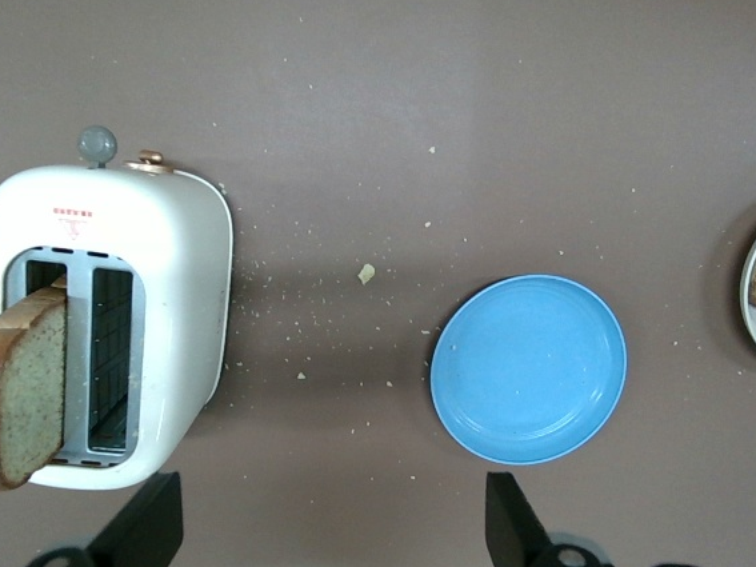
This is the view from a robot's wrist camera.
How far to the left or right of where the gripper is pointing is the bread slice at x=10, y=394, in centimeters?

18.6cm left

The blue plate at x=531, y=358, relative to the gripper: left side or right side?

Right

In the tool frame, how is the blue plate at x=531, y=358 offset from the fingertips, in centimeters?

17.7cm right / 4.2cm down / 36.4cm forward

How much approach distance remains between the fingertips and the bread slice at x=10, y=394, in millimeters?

Roughly 116mm

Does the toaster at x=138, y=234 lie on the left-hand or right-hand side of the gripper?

Left

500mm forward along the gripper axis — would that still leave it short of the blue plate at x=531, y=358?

Nope

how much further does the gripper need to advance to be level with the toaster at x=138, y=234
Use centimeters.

Roughly 16.8cm

